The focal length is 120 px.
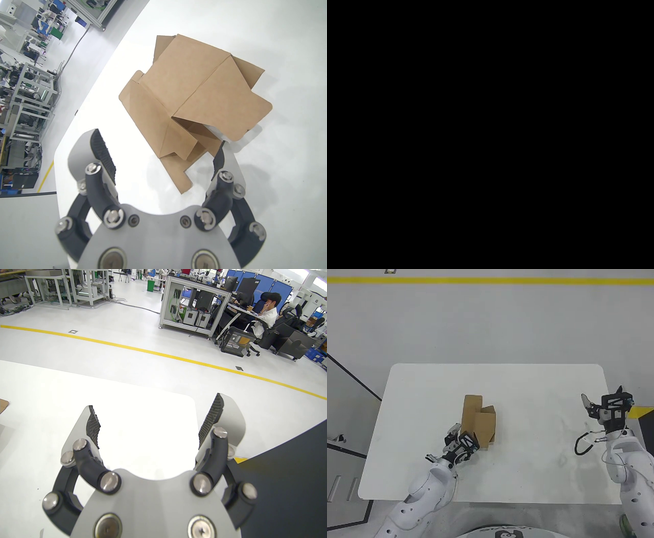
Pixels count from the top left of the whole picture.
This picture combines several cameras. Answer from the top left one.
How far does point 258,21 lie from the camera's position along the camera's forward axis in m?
0.147

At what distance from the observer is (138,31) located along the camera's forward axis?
0.303 metres

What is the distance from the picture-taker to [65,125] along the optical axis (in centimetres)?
221.9

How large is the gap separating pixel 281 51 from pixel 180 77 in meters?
0.123

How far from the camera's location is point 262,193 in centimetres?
11.0

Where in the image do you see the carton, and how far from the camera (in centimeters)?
[199, 97], 11.3 centimeters

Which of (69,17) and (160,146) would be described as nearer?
(160,146)

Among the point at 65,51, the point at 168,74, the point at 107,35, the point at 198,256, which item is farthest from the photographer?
the point at 65,51

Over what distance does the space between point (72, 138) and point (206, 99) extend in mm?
421

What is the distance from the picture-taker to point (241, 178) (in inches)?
3.34

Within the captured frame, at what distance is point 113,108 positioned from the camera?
0.290 m

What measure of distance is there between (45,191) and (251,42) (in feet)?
10.642

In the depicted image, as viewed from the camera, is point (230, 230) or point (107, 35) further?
point (107, 35)

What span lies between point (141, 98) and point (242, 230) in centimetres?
16.4

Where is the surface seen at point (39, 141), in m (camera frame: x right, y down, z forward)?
(-3.035, 0.145, 2.916)

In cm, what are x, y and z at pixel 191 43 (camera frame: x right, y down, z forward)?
(3.6, -10.3, 13.2)

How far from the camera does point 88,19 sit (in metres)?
1.970

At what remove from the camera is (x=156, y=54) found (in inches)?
7.01
